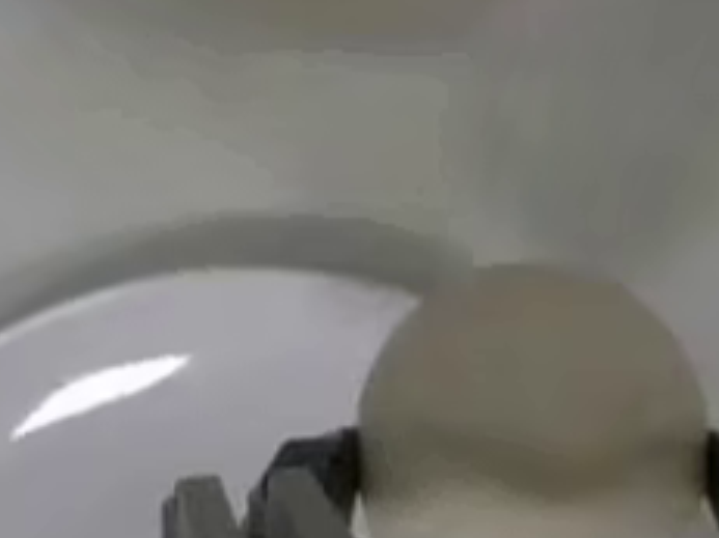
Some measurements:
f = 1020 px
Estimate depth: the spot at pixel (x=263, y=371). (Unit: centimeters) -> Roughly 37.5 cm
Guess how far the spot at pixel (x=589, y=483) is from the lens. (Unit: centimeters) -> Roughly 20.9 cm
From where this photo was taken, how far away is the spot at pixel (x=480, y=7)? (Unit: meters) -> Roughly 0.419 m
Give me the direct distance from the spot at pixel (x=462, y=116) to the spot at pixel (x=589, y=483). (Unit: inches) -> Roughly 8.9 in
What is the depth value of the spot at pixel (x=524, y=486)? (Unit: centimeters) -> Roughly 21.3 cm
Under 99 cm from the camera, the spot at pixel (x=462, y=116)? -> Yes
